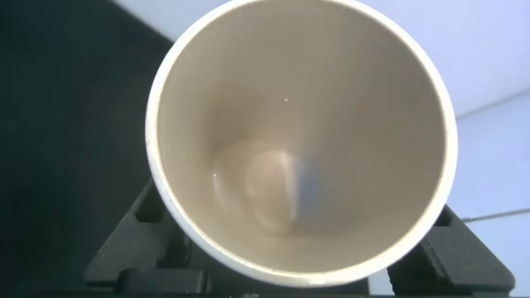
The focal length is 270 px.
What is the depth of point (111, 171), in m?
0.30
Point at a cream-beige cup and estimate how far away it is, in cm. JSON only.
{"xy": [302, 108], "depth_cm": 12.2}
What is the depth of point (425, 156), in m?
0.07
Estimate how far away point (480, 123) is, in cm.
51.2
